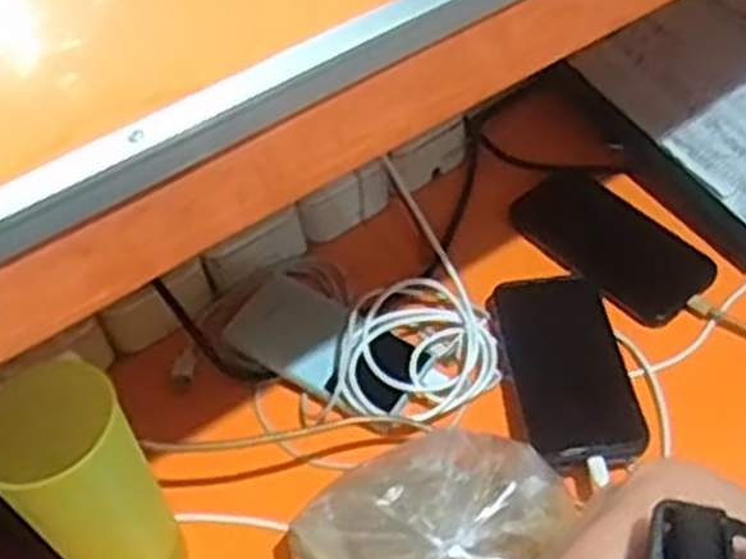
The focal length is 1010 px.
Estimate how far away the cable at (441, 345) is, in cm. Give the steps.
Endpoints: (335, 373), (501, 373)
Real size ≈ 11.4 cm
Apparent size = 501 - 335 = 166 px
Distance from the camera = focal length · real size / apparent size = 1010 · 11.4 / 166 = 69.4 cm
